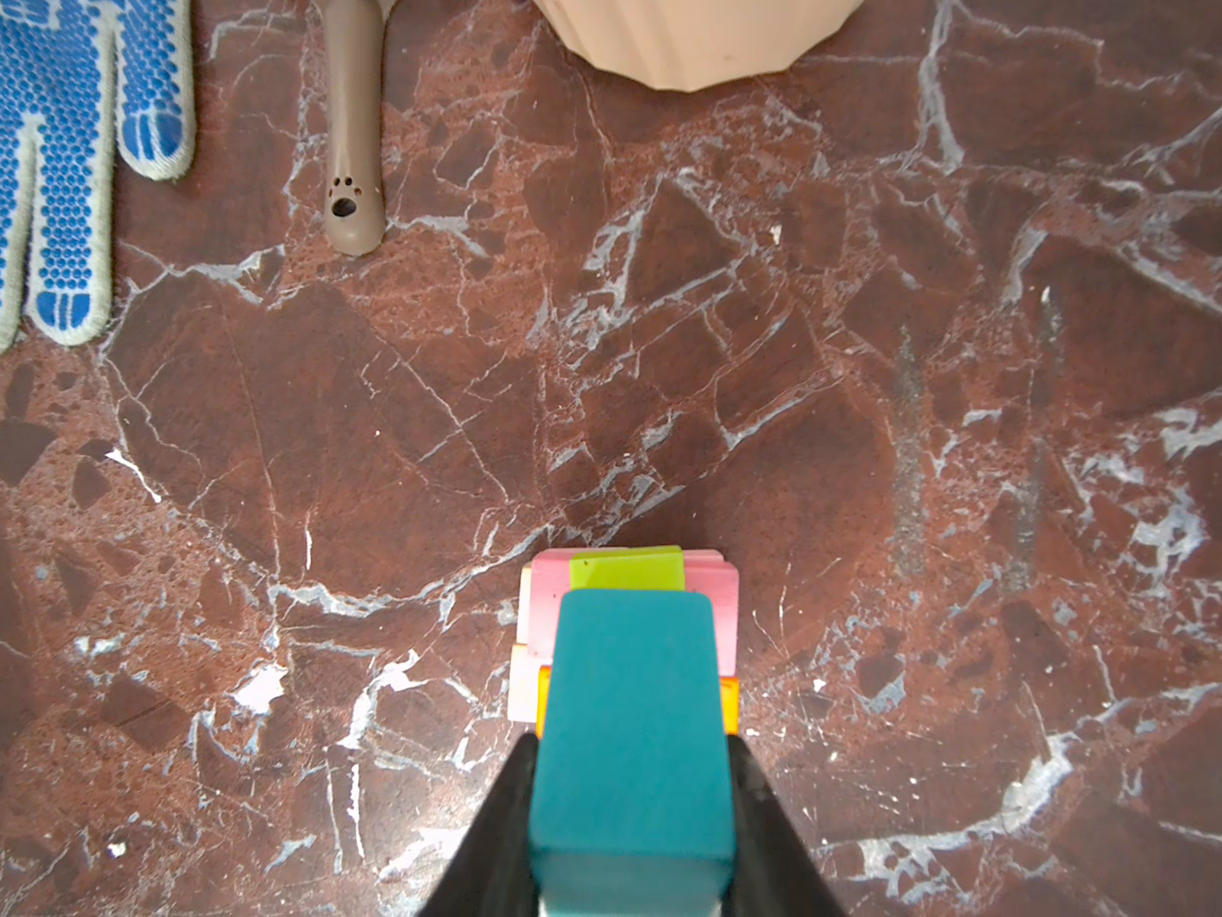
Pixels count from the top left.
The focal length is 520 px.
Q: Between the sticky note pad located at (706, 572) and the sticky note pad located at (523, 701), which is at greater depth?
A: sticky note pad located at (523, 701)
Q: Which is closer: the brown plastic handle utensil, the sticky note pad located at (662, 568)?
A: sticky note pad
